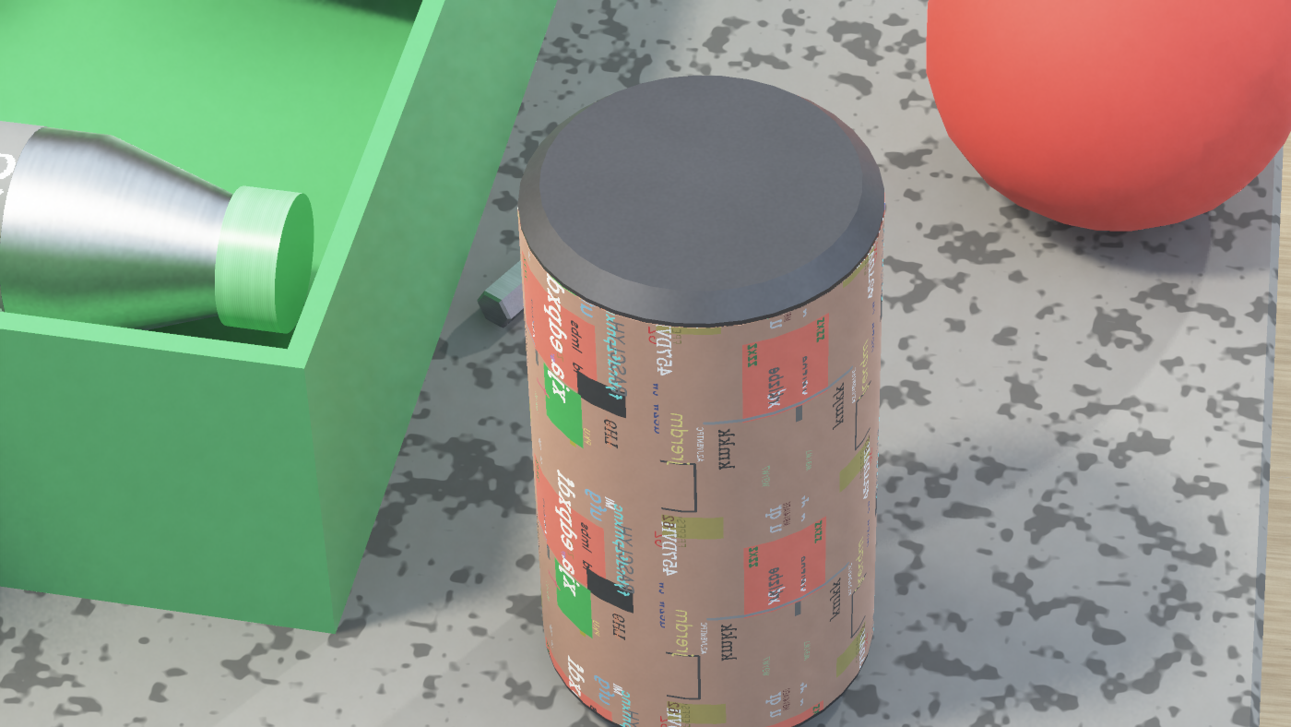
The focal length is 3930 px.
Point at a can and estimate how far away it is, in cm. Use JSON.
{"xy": [704, 400], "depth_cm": 69.7}
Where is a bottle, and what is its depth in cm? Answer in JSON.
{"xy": [142, 238], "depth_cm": 82.1}
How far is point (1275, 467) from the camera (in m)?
1.811
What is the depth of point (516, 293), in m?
0.851
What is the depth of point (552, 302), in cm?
69.9
